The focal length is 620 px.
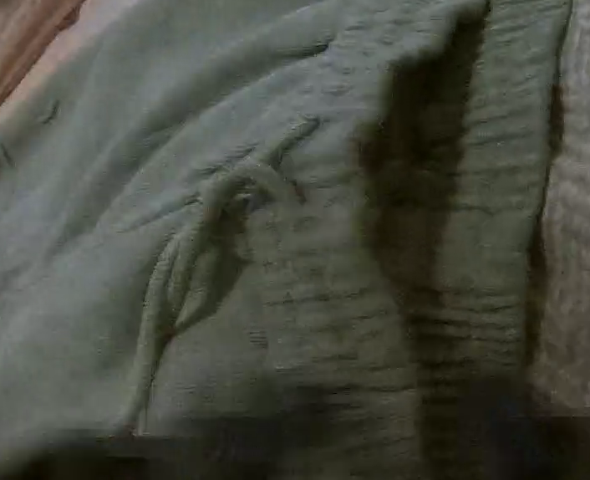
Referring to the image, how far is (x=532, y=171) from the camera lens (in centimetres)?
14.0

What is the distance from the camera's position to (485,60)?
14.2 cm

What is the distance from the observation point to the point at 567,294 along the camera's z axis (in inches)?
5.07

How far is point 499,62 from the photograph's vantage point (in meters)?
0.142

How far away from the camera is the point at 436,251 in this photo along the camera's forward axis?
0.137m

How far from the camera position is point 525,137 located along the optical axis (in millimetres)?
142

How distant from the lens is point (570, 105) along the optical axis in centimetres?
14.1

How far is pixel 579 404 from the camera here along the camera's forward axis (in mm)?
120
